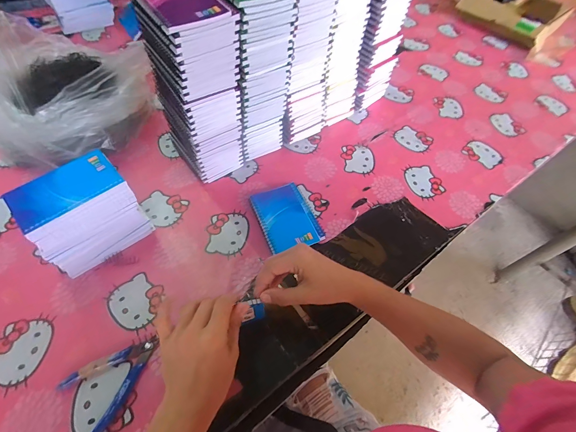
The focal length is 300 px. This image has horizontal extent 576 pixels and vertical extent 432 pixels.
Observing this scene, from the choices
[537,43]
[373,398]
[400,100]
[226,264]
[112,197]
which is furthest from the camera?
[373,398]

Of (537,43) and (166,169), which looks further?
(537,43)

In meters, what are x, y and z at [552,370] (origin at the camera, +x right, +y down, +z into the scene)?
(1.071, 0.626, 1.201)

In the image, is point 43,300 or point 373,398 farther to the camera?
point 373,398

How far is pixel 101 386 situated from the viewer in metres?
0.384

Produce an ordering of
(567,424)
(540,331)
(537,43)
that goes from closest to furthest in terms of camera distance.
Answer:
(567,424) < (537,43) < (540,331)

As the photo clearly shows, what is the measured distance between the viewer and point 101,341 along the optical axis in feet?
1.347

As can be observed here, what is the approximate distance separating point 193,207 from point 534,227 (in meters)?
1.907

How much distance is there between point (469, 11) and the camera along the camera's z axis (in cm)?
103.9

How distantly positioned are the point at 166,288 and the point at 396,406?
1.178m

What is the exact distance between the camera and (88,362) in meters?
0.394

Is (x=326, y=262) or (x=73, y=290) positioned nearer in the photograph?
(x=326, y=262)

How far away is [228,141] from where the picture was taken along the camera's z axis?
0.525m

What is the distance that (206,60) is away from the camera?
0.390 meters

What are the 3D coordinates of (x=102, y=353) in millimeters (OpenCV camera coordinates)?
(-251, 186, 401)

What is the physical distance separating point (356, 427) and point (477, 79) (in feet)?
2.958

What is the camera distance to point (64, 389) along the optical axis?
1.225 ft

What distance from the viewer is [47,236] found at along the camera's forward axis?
380mm

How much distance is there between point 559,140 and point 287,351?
83.4 cm

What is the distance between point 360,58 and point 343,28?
9.2 centimetres

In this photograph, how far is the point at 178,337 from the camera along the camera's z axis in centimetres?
31.9

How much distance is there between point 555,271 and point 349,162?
1401mm

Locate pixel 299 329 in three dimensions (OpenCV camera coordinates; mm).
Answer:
(17, 168, 440)
